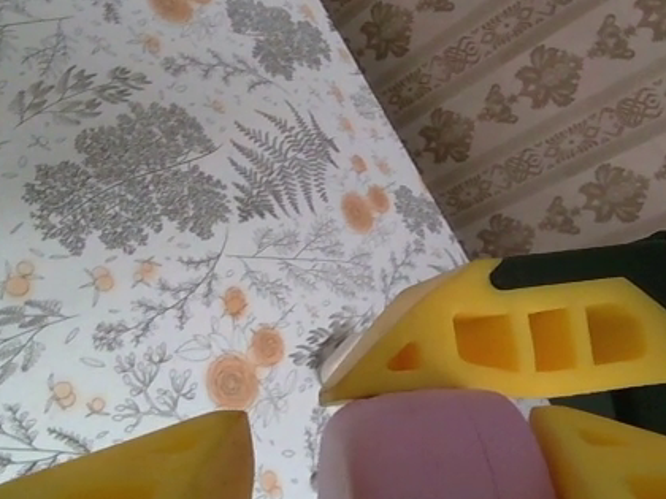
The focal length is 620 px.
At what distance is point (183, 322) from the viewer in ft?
1.322

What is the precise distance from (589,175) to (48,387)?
1.759ft

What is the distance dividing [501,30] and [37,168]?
47.4 centimetres

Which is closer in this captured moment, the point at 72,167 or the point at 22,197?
the point at 22,197

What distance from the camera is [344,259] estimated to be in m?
0.534

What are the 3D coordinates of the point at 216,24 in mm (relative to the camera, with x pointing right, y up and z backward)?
(-100, 194, -527)

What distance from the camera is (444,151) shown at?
717 mm

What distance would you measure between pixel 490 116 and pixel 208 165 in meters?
0.348

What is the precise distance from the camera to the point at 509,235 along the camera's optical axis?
710 mm

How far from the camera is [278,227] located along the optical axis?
1.617 feet

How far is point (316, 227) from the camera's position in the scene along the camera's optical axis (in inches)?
20.61

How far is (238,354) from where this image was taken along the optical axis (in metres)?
0.424

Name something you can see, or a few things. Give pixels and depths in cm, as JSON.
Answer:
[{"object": "pink rounded box", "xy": [435, 495], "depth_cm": 7.4}]

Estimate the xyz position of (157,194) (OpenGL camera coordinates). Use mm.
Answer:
(-118, 38, -424)

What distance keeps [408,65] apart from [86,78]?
0.393m

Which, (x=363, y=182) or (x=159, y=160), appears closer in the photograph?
(x=159, y=160)

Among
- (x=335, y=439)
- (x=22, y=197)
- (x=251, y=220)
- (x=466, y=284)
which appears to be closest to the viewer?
(x=335, y=439)

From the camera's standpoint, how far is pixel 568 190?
0.653 metres
